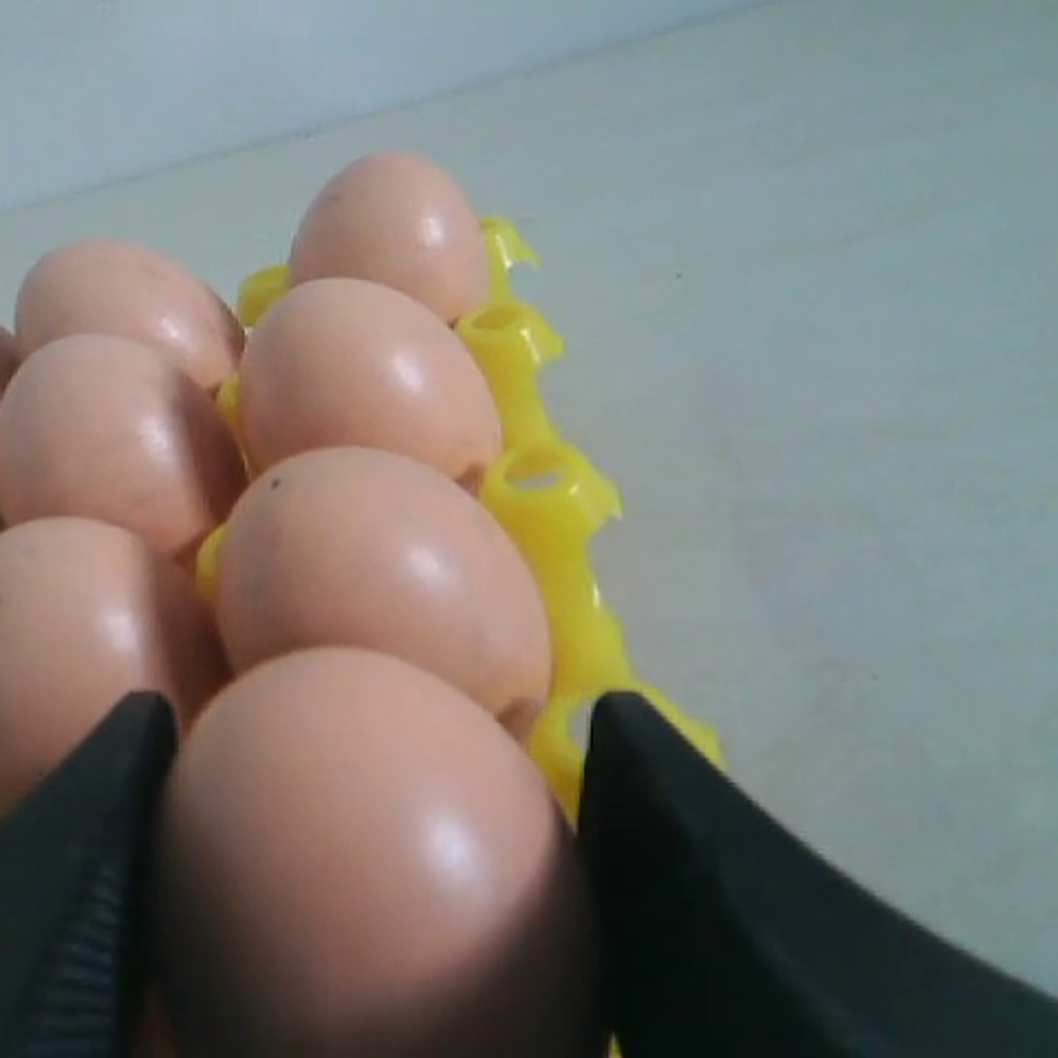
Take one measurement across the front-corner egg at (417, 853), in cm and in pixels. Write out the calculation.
Actual span: about 3.8 cm
Edge pixels: (159, 853), (576, 853)
Span in the image = 576 - 159 = 417 px
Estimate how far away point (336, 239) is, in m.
0.20
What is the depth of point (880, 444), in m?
0.20
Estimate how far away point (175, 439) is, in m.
0.17
